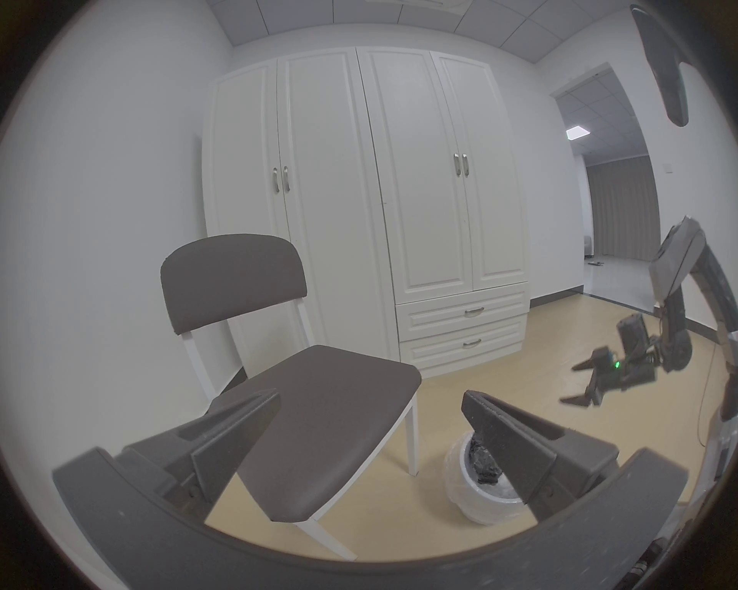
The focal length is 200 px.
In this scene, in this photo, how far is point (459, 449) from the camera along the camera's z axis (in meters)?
0.374

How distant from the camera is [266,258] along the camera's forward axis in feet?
1.662

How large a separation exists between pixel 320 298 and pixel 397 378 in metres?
0.550

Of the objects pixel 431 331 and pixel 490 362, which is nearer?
pixel 431 331

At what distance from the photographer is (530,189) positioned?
1.371 metres

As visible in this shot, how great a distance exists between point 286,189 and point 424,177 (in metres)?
0.589

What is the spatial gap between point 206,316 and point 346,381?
350 mm

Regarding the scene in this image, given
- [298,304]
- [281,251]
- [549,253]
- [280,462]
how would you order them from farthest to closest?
[549,253] → [298,304] → [281,251] → [280,462]

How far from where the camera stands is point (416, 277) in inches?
34.23

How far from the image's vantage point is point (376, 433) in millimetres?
273

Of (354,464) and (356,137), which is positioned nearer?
(354,464)

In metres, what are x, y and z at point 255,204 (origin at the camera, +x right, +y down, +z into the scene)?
(-0.476, -0.385, 0.727)

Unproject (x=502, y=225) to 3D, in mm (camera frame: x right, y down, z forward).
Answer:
(672, -355, 851)

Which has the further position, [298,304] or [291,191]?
[291,191]

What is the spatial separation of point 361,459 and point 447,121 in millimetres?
1216

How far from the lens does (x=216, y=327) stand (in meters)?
0.967

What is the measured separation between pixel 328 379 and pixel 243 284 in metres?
0.312

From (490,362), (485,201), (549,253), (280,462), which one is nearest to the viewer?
(280,462)

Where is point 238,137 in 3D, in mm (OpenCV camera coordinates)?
(-584, -710, 640)

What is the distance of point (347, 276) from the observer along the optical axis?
0.839 meters

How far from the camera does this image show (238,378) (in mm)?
1061

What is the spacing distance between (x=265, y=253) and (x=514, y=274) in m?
1.139

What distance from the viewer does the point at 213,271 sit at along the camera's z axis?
39.2 centimetres
